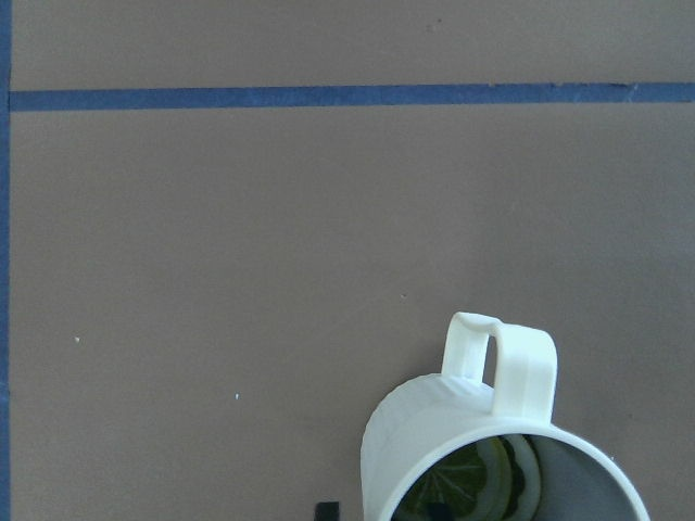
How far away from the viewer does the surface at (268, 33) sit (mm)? 244 mm
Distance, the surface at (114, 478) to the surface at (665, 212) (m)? 0.293 m
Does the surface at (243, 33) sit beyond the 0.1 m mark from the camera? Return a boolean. True
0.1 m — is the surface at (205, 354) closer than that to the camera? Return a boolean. False
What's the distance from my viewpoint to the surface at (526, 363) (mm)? 168 mm
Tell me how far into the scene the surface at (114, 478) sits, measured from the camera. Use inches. 9.3 in
